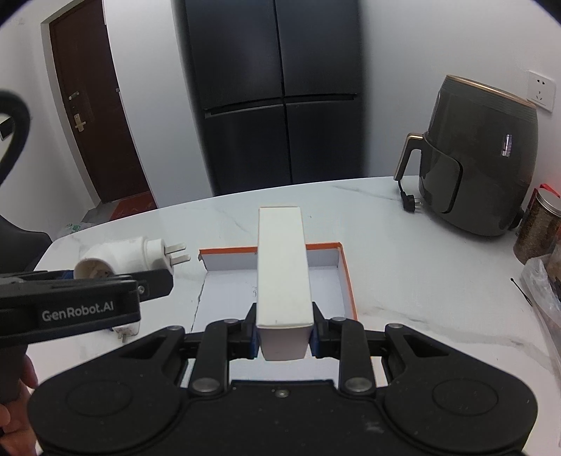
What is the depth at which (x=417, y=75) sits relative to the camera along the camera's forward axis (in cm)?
73.9

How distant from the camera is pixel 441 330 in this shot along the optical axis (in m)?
0.31

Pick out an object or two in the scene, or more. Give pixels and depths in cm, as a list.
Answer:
- long white carton (283, 270): 11.3 cm

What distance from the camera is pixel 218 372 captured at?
0.205 feet

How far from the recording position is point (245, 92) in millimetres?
1103

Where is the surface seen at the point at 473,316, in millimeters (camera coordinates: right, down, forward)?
(297, 108, 317)

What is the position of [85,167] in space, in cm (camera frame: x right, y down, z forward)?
(-190.3, -76.2, 191.3)

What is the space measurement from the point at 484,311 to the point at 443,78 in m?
0.76

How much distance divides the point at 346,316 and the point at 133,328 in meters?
0.32

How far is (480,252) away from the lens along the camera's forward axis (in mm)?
410

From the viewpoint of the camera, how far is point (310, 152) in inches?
53.30

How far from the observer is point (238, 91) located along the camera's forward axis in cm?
109.8

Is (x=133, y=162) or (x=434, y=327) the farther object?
(x=133, y=162)

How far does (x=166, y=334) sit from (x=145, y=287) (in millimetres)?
59

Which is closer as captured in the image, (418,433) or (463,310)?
(418,433)

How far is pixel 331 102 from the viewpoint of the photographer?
1174mm

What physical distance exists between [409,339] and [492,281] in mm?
432

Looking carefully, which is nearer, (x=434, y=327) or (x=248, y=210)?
(x=434, y=327)
